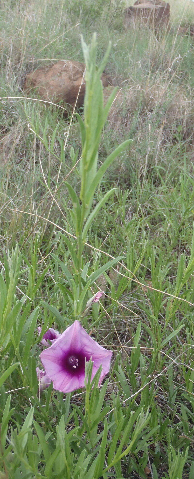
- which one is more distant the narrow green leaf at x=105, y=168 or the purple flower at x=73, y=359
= purple flower
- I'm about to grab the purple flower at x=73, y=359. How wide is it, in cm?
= 6.2
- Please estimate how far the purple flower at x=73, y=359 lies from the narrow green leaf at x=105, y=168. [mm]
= 237
